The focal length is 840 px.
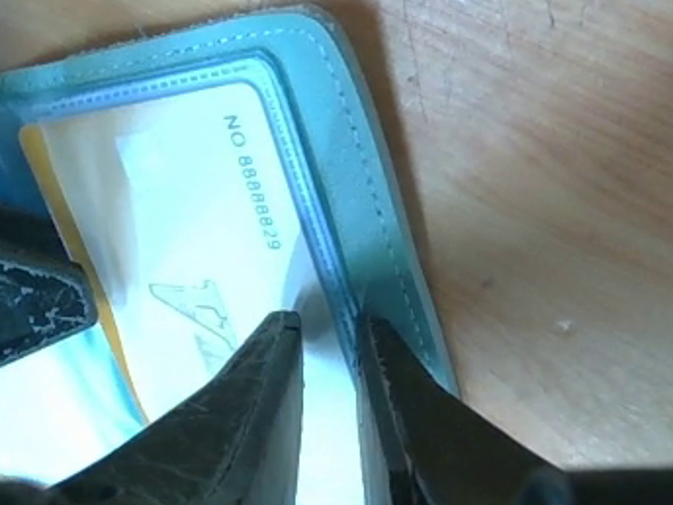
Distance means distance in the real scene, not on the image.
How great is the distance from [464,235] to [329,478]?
0.061 meters

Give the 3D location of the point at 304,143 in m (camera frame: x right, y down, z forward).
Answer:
(-0.005, -0.017, 0.133)

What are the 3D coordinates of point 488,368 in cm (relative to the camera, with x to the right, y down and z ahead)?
(2.6, 2.0, 14.6)

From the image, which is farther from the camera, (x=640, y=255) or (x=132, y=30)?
(x=132, y=30)

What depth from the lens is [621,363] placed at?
0.133 m

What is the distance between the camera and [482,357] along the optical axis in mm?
146

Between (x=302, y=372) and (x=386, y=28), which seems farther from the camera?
(x=302, y=372)

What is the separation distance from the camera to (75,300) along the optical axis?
0.526 feet

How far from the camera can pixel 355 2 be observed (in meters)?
0.126

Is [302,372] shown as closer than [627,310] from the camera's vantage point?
No

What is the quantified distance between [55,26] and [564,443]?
0.392 ft

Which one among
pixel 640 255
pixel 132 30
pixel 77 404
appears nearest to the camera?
pixel 640 255

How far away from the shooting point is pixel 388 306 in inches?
5.58

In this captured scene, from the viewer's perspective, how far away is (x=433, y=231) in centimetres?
13.8

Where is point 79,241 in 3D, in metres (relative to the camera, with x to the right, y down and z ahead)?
(-0.050, -0.002, 0.164)

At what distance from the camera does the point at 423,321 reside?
14.0 centimetres

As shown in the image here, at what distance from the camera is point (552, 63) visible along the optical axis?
0.116m

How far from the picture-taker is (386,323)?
136 millimetres

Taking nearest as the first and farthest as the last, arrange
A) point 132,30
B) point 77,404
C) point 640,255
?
point 640,255 < point 132,30 < point 77,404
